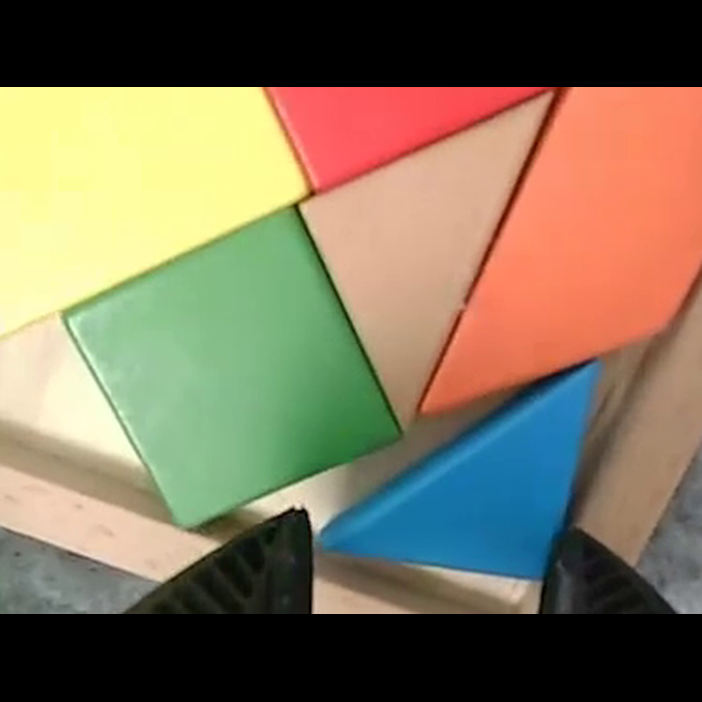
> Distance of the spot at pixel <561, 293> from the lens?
0.112 m
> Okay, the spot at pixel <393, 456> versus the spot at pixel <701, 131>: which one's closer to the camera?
The spot at pixel <701, 131>
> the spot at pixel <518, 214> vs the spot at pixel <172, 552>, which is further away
The spot at pixel <172, 552>
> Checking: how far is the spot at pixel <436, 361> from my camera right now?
0.119 m
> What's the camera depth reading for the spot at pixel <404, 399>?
0.121 m
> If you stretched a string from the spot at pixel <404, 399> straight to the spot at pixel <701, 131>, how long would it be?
0.051 m
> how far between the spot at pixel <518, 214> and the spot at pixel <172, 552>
0.072 m
